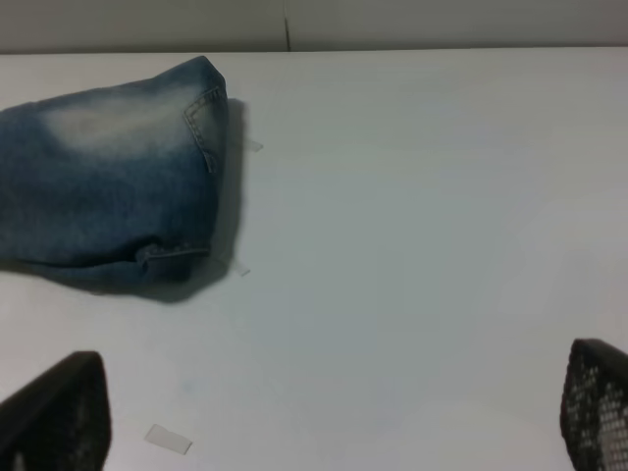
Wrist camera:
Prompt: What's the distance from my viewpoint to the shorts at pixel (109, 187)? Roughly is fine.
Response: 48cm.

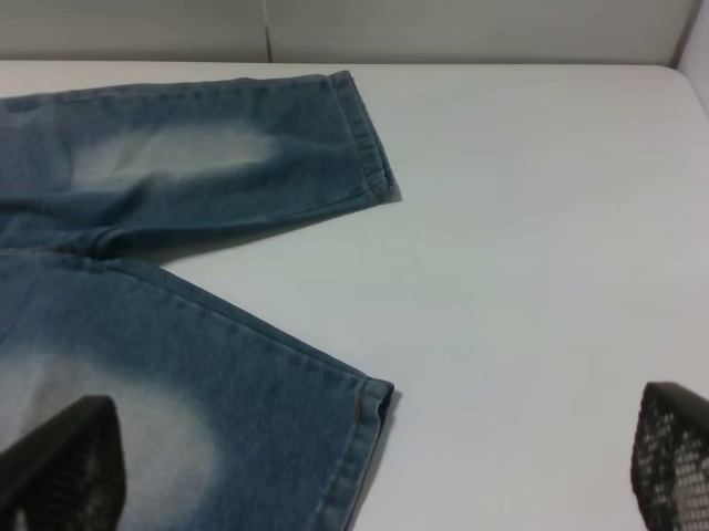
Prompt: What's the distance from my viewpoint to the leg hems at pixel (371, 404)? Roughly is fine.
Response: 42cm.

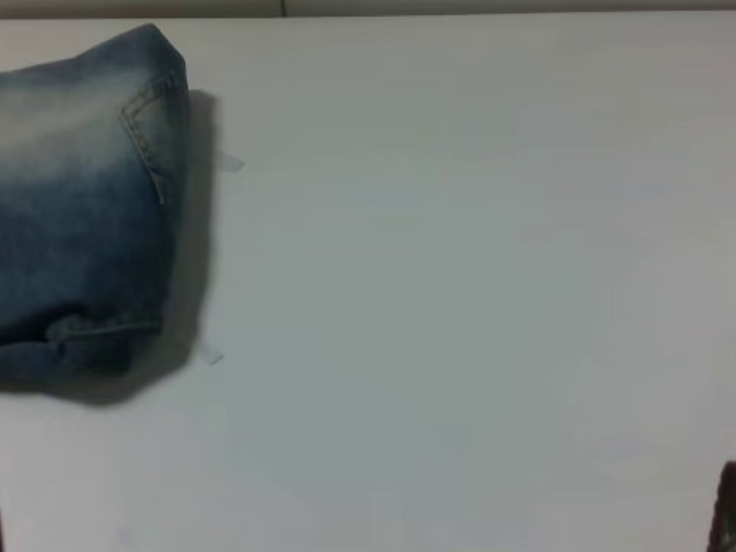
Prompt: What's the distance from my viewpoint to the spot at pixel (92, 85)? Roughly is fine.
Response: 56cm.

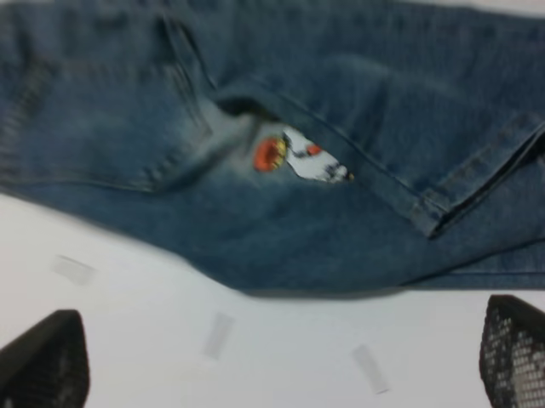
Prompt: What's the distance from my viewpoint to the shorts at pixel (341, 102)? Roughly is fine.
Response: 37cm.

